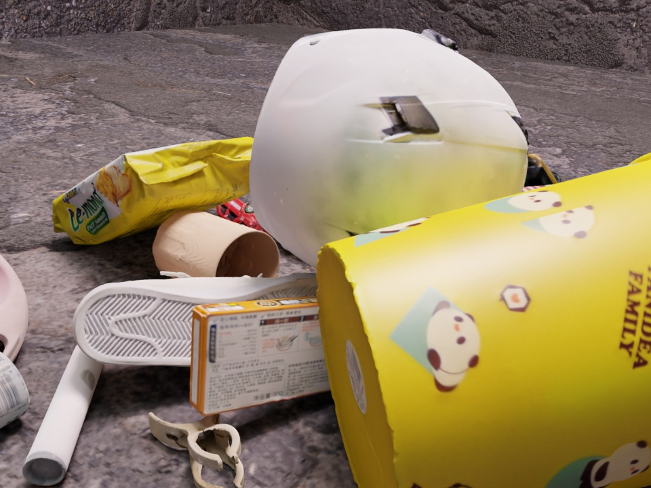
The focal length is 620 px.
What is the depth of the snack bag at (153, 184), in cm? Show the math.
Opposite edges: (53, 217), (250, 156)
Real span: about 23.5 cm
Span in pixels = sqrt((250 - 53)^2 + (217 - 156)^2) = 206 px
Depth = focal length * real span / span in pixels = 620 * 23.5 / 206 = 70.7 cm
